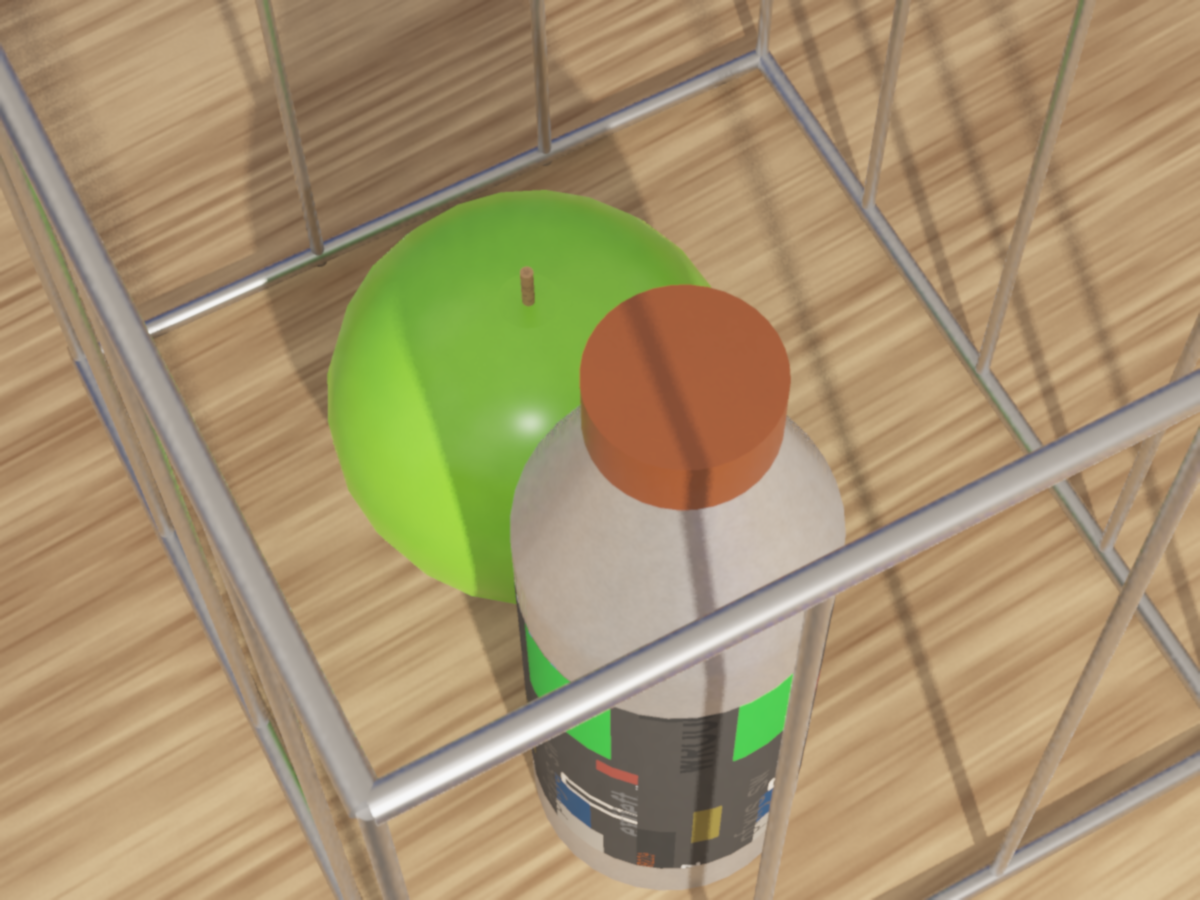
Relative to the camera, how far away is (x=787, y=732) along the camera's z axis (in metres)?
0.311

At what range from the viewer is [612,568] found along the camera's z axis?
353 millimetres

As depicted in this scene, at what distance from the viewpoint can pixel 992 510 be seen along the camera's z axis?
27.1 centimetres

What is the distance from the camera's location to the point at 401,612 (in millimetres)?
493

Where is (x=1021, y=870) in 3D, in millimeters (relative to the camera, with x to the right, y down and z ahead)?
(83, 83, 463)

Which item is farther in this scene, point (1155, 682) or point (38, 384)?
point (38, 384)

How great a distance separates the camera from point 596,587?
0.357m

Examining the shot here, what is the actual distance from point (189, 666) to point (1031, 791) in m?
0.178

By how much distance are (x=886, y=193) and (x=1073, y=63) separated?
5.12 inches

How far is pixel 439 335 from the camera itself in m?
0.438

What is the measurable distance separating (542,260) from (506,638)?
89mm

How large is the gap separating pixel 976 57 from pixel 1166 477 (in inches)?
4.57

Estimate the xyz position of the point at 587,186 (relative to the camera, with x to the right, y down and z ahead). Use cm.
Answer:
(-0.3, -6.1, 54.1)

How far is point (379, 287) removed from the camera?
1.488 ft

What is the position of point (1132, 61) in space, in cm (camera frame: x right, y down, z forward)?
(12.6, -9.2, 55.6)

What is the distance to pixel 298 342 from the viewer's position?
52.3 cm

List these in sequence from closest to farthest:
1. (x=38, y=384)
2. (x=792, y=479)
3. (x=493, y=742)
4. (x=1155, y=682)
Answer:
(x=493, y=742), (x=792, y=479), (x=1155, y=682), (x=38, y=384)

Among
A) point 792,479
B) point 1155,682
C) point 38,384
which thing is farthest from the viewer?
point 38,384

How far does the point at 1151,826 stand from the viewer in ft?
1.545

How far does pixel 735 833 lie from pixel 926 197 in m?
0.170

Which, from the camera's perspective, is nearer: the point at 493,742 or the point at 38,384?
the point at 493,742

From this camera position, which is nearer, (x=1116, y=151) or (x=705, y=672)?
(x=705, y=672)

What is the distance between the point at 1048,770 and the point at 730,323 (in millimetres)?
117
